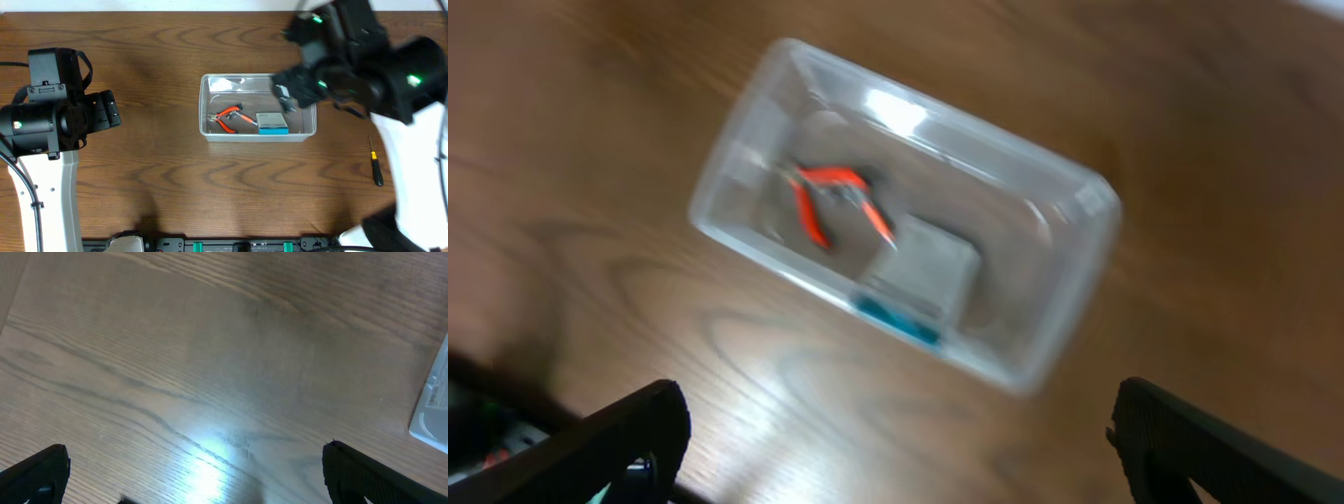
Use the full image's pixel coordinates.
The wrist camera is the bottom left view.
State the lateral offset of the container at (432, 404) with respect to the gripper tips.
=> right 12.5 inches
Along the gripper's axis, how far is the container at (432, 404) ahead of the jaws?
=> approx. 8.4 inches
